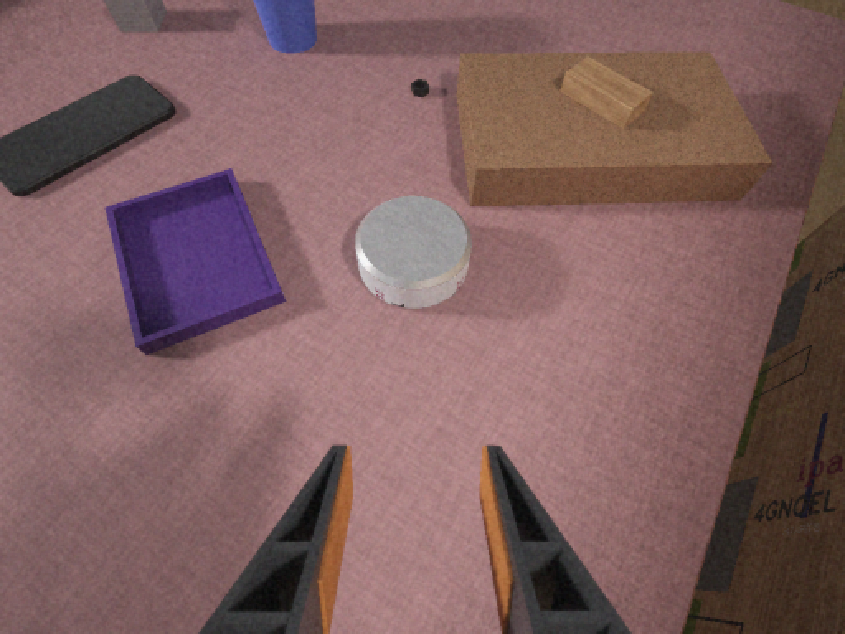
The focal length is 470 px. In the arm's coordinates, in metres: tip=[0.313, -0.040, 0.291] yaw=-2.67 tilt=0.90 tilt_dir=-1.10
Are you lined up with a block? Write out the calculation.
Block: at (606, 91)
Where the gripper would land if lowered vertically: (413, 533)
Gap right in the picture ≈ 0.153 m
Gap up in the picture ≈ 0.320 m
Picture right, in the arm's axes = (cos(yaw), sin(yaw)) = (cos(-2.67), sin(-2.67)) = (-0.891, -0.454)
Picture up, in the arm's axes = (-sin(yaw), cos(yaw)) = (0.454, -0.891)
Move = gap right × picture right + gap up × picture up = 0.153 × (-0.891, -0.454) + 0.320 × (0.454, -0.891) = (0.009, -0.355) m
Target = tip + move = (0.313, -0.040) + (0.009, -0.355) = (0.322, -0.395) m
Distance to move = √(0.009² + (-0.355)²) = 0.355 m
Lined up (within 0.02 m)? 0.355 ≥ 0.02, so no
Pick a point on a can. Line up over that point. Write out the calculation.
Can: at (413, 251)
Where the gripper would land if lowered vertically: (413, 533)
Gap right in the picture ≈ -0.002 m
Gap up in the picture ≈ 0.179 m
Picture right, in the arm's axes = (cos(yaw), sin(yaw)) = (cos(-2.67), sin(-2.67)) = (-0.891, -0.454)
Picture up, in the arm's axes = (-sin(yaw), cos(yaw)) = (0.454, -0.891)
Move = gap right × picture right + gap up × picture up = -0.002 × (-0.891, -0.454) + 0.179 × (0.454, -0.891) = (0.083, -0.159) m
Target = tip + move = (0.313, -0.040) + (0.083, -0.159) = (0.396, -0.199) m
Distance to move = √(0.083² + (-0.159)²) = 0.179 m
Already lined up (within 0.02 m)? 0.179 ≥ 0.02, so no
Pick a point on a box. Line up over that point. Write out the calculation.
Box: at (594, 154)
Where the gripper would land if lowered vertically: (413, 533)
Gap right in the picture ≈ 0.141 m
Gap up in the picture ≈ 0.270 m
Picture right, in the arm's axes = (cos(yaw), sin(yaw)) = (cos(-2.67), sin(-2.67)) = (-0.891, -0.454)
Picture up, in the arm's axes = (-sin(yaw), cos(yaw)) = (0.454, -0.891)
Move = gap right × picture right + gap up × picture up = 0.141 × (-0.891, -0.454) + 0.270 × (0.454, -0.891) = (-0.003, -0.305) m
Target = tip + move = (0.313, -0.040) + (-0.003, -0.305) = (0.310, -0.345) m
Distance to move = √((-0.003)² + (-0.305)²) = 0.305 m
Already lined up (within 0.02 m)? 0.305 ≥ 0.02, so no
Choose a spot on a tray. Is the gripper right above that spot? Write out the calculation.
Tray: at (190, 261)
Where the gripper would land if lowered vertically: (413, 533)
Gap right in the picture ≈ -0.173 m
Gap up in the picture ≈ 0.191 m
Picture right, in the arm's axes = (cos(yaw), sin(yaw)) = (cos(-2.67), sin(-2.67)) = (-0.891, -0.454)
Picture up, in the arm's axes = (-sin(yaw), cos(yaw)) = (0.454, -0.891)
Move = gap right × picture right + gap up × picture up = -0.173 × (-0.891, -0.454) + 0.191 × (0.454, -0.891) = (0.241, -0.092) m
Target = tip + move = (0.313, -0.040) + (0.241, -0.092) = (0.554, -0.132) m
Distance to move = √(0.241² + (-0.092)²) = 0.258 m
Lined up (within 0.02 m)? 0.258 ≥ 0.02, so no
